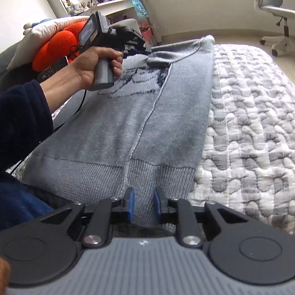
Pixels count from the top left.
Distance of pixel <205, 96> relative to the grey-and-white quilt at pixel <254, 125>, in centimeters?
8.2 centimeters.

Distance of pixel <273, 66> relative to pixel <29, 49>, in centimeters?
90.1 centimeters.

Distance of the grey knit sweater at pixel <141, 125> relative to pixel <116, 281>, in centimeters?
21.4 centimeters.

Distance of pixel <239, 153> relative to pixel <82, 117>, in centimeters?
28.5 centimeters.

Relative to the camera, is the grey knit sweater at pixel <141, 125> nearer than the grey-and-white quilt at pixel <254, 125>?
No.

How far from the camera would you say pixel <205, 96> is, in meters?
0.226 meters.

